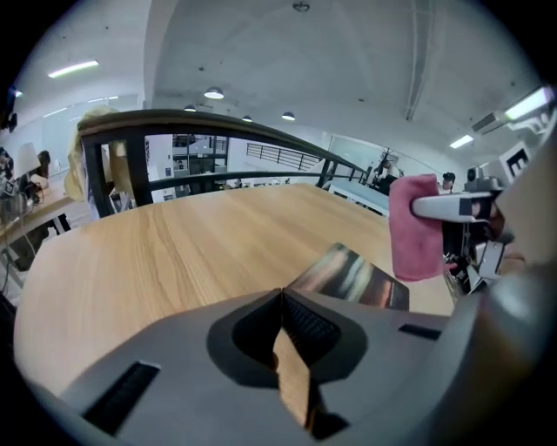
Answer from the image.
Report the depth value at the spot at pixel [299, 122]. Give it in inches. About 180.1 inches.
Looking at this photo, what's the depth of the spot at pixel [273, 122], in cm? 500.5 centimetres.
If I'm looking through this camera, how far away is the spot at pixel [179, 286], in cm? It's 13.9 centimetres away.
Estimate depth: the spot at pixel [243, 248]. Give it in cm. Its depth is about 22.6 centimetres.
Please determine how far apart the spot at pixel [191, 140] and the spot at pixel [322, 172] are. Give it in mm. The distance is about 5996 millimetres.
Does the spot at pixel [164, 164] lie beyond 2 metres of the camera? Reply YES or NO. YES.
